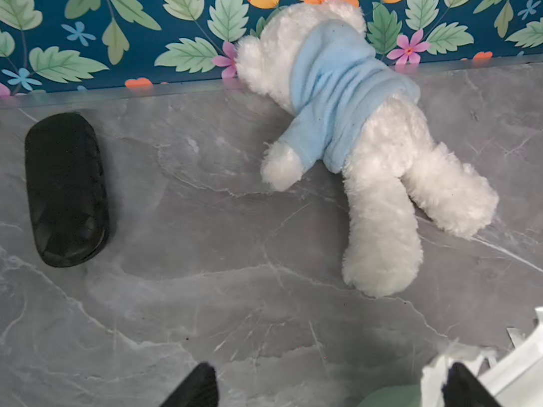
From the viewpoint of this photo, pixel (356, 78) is 299 millimetres away.
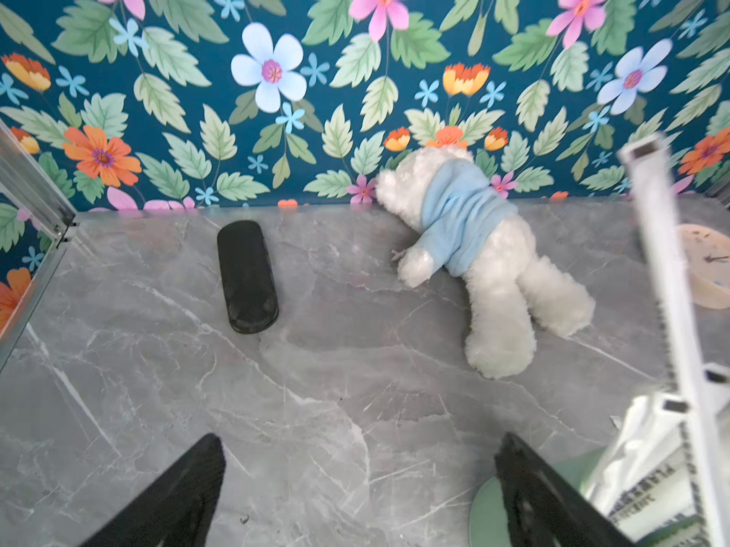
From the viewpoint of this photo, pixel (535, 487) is 74 millimetres away.
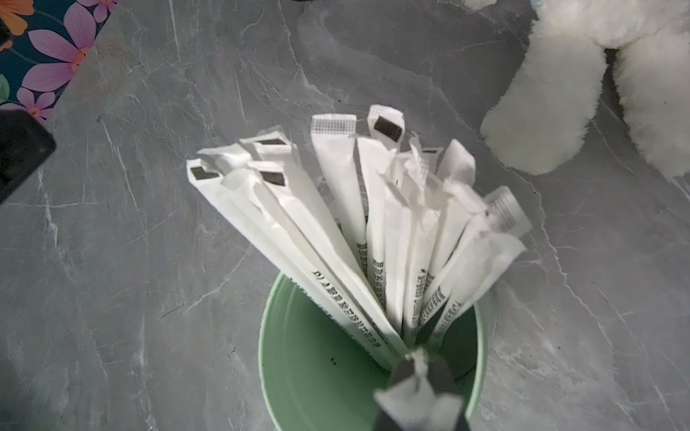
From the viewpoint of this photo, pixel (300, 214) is 111 millimetres away.
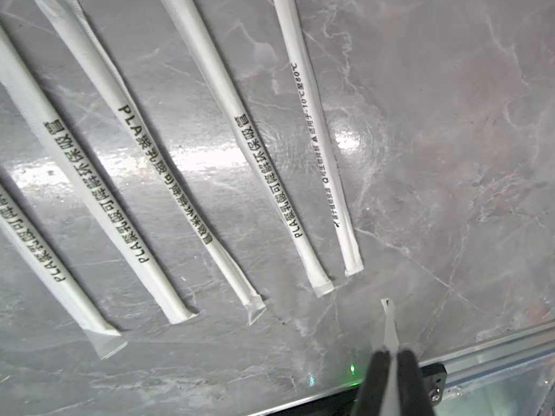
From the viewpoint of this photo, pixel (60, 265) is 254 millimetres away.
